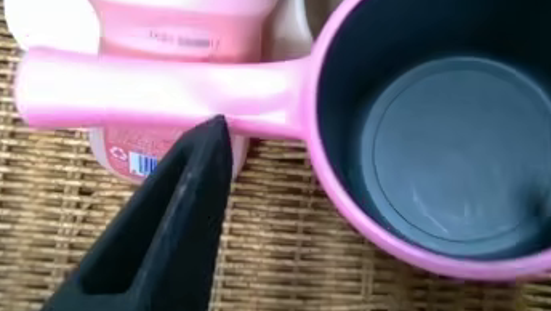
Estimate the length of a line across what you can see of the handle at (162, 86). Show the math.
Real span ≈ 1.6 cm
Edges: (161, 125), (163, 61)
Span in pixels = sqrt((163 - 161)^2 + (125 - 61)^2) = 64 px
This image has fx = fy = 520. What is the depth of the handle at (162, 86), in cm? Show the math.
Distance from the camera = focal length * real span / span in pixels = 520 * 1.6 / 64 = 13.0 cm
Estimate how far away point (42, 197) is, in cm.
19.5
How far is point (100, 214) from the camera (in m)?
0.20
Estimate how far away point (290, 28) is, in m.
0.15
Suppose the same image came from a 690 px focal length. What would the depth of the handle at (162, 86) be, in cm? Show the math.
Distance from the camera = focal length * real span / span in pixels = 690 * 1.6 / 64 = 17.2 cm
